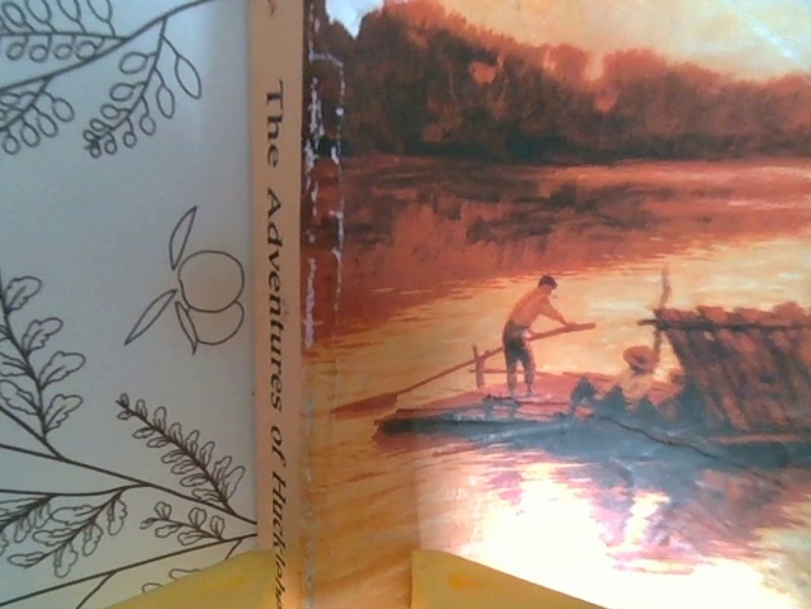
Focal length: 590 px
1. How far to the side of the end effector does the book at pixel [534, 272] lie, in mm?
right: 25mm
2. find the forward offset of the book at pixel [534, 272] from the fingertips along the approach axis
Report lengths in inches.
0.3in
